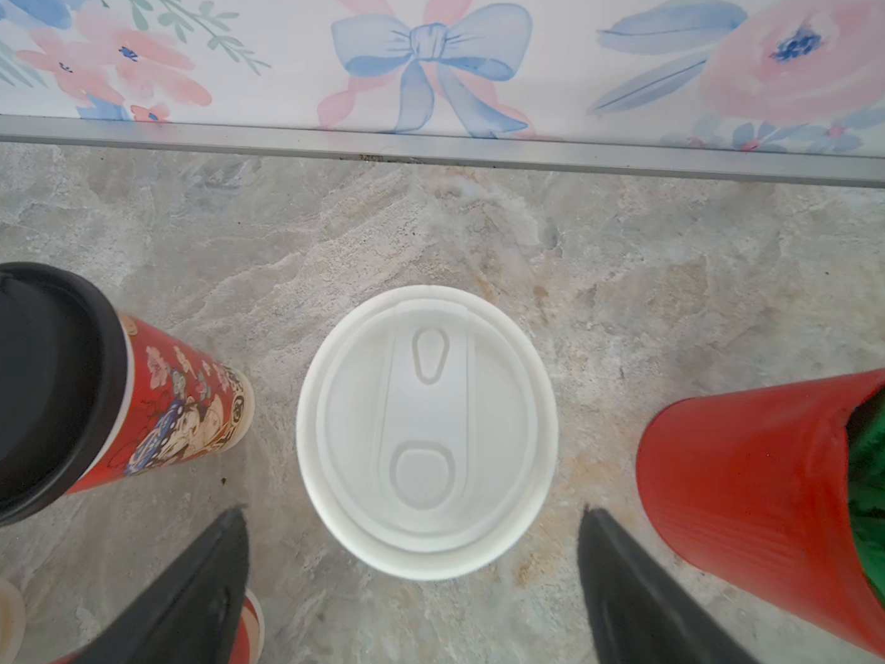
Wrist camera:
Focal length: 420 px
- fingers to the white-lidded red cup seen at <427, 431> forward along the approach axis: 3.8 centimetres.
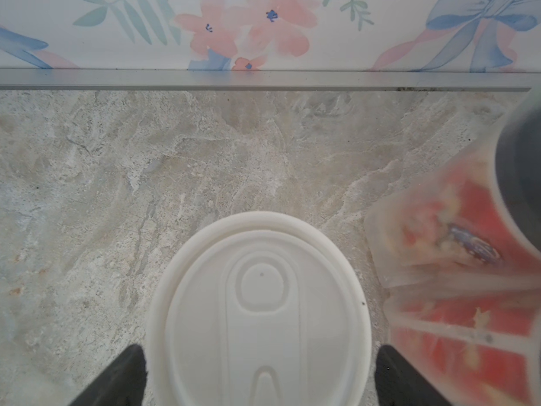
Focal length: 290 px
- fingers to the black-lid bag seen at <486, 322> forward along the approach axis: 5.1 centimetres.
